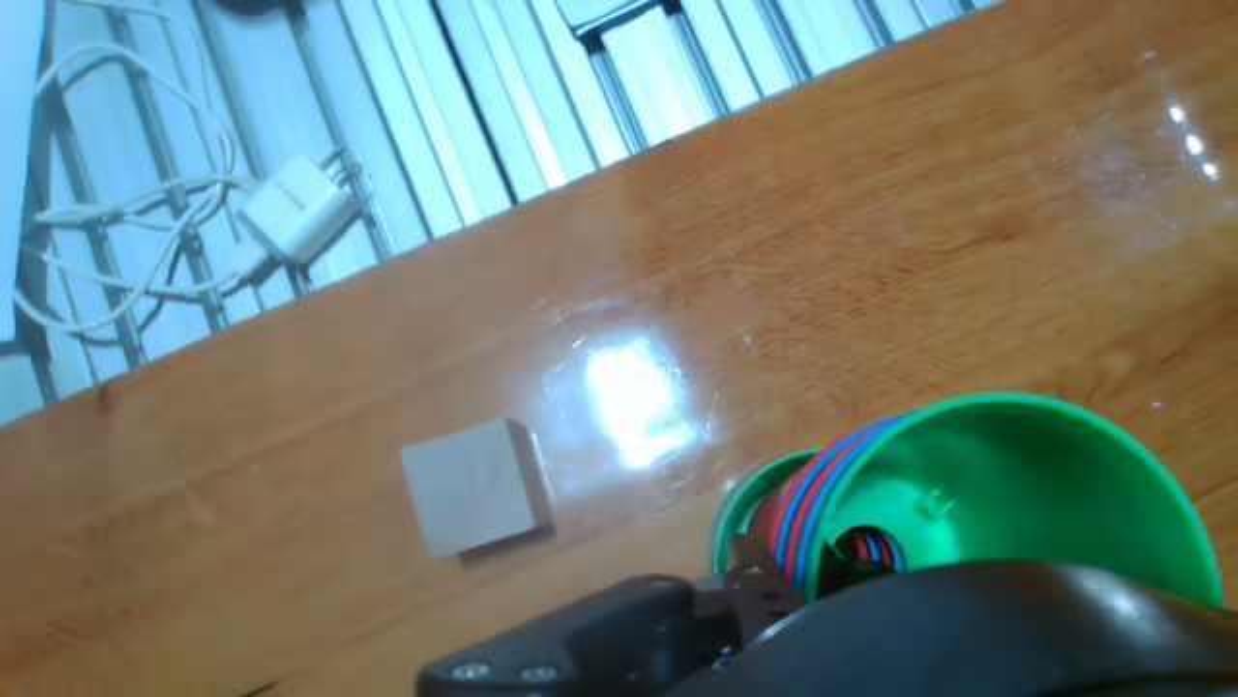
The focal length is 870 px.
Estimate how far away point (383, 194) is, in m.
0.446
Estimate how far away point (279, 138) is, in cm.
45.4
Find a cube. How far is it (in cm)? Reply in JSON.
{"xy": [476, 486], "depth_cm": 36.7}
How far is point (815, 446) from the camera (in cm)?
41.4
